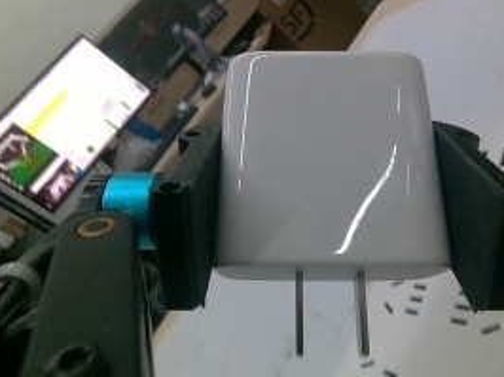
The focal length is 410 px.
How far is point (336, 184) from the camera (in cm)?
8.9
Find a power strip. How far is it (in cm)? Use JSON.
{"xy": [224, 340], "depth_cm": 34.7}
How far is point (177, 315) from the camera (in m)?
0.448
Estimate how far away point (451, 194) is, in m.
0.087
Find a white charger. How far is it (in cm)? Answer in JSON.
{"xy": [330, 215], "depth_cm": 8.7}
